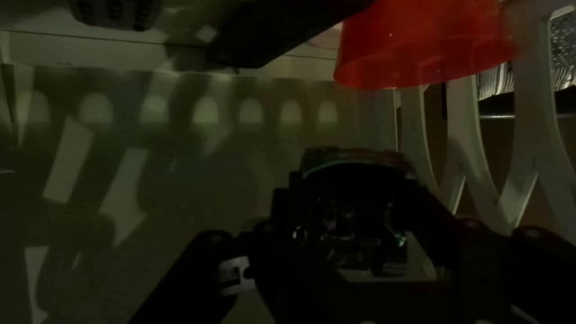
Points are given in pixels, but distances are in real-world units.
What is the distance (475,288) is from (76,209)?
0.940 ft

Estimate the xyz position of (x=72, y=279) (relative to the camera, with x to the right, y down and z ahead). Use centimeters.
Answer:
(-17.4, 9.2, 26.3)

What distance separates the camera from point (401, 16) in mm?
190

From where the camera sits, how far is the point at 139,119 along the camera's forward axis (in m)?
0.287

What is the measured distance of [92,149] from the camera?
27.3 cm

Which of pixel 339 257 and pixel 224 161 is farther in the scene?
pixel 224 161

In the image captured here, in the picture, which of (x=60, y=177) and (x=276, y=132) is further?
(x=276, y=132)

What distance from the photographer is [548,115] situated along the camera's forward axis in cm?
22.6

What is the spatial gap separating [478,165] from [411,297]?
0.736 feet

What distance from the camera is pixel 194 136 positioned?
1.001ft

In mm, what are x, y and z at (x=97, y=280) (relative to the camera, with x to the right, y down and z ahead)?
(-157, 95, 270)

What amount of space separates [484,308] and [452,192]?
0.243 meters

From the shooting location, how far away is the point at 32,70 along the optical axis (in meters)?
0.257

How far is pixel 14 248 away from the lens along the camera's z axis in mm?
250

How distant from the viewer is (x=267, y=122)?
33.4 centimetres

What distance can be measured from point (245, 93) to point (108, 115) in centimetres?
12.1

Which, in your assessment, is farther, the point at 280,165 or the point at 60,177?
the point at 280,165

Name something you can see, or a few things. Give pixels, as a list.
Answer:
- bowl [423,45]
